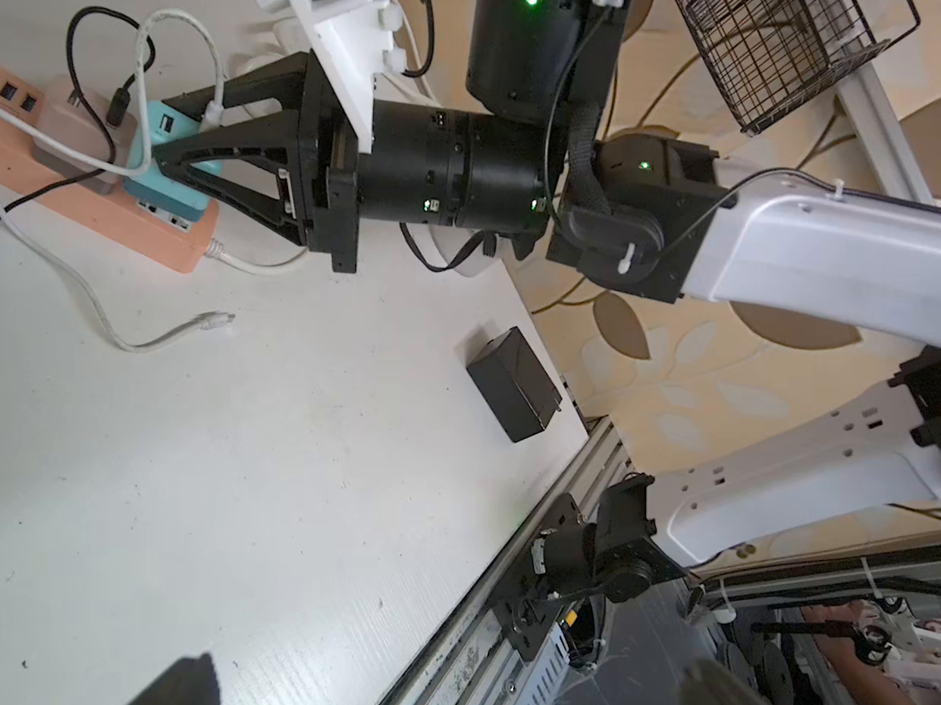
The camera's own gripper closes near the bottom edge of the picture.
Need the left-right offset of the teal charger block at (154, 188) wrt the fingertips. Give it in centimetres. 17.4 cm left
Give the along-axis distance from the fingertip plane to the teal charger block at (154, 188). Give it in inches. 10.2 in
